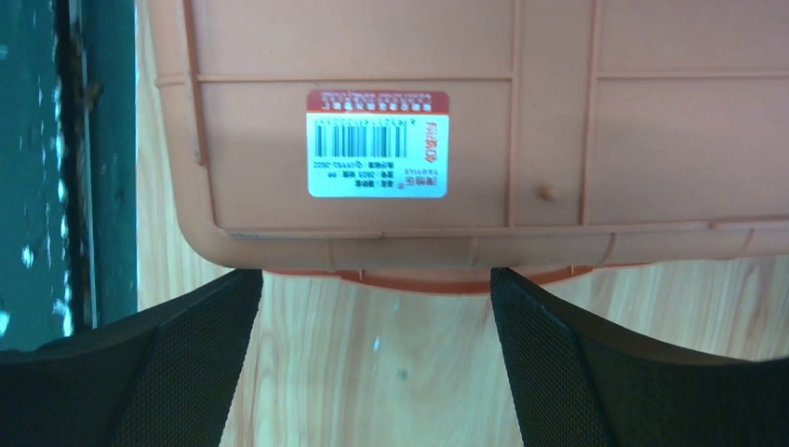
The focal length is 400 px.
The longest side of the barcode label seen at (x=368, y=139) is approximately 1 inch.
